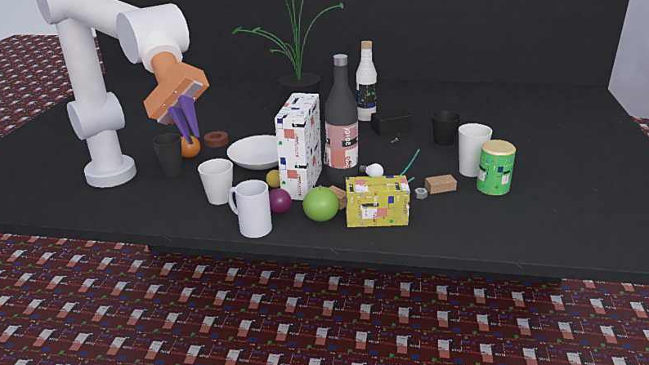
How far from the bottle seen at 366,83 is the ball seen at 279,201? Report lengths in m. 0.56
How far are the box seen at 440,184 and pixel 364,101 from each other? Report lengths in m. 0.45
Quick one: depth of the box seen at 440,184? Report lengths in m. 1.22
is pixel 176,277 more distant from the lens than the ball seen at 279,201 yes
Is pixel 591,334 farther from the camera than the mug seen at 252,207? yes
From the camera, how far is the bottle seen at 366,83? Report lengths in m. 1.55
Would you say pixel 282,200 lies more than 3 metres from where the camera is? no
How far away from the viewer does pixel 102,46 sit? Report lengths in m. 2.05
